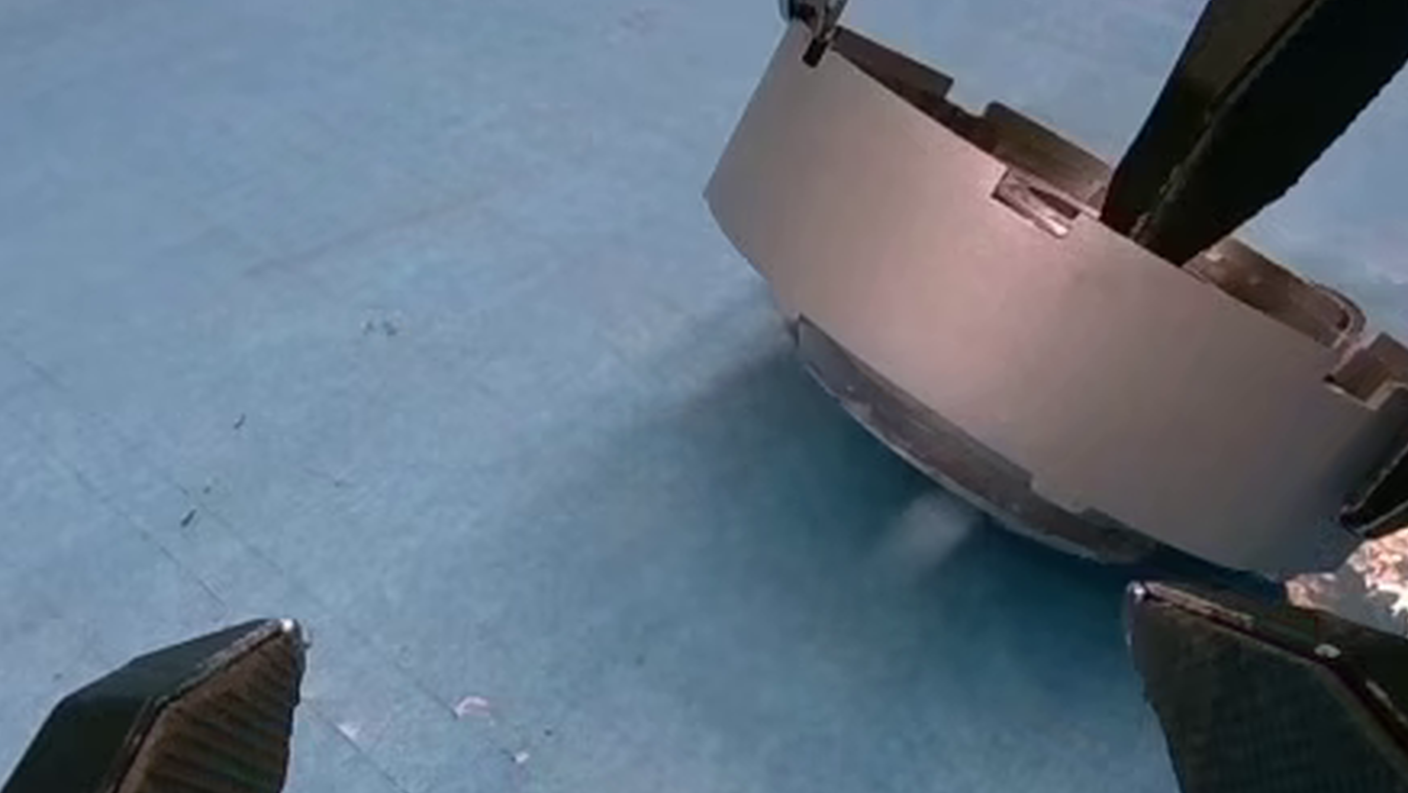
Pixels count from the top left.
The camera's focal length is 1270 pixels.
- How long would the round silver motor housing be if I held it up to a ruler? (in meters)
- 0.081 m
